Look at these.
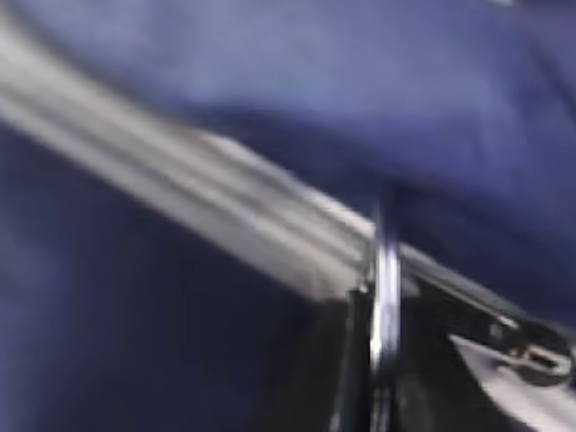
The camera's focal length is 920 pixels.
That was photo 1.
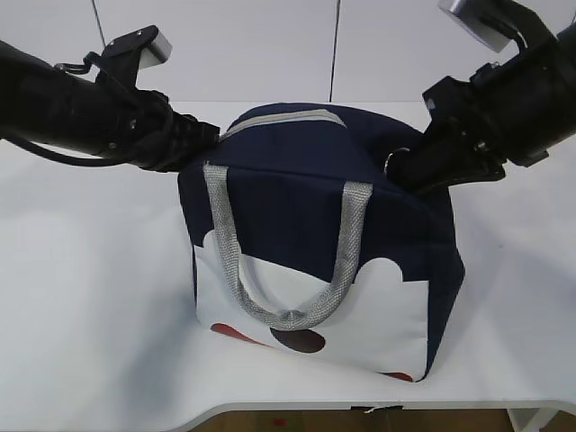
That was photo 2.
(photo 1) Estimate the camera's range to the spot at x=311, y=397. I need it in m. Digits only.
0.092
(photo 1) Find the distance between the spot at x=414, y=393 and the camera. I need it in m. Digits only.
0.093
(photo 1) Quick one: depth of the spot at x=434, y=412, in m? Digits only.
0.089
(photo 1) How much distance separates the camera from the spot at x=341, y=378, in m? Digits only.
0.096
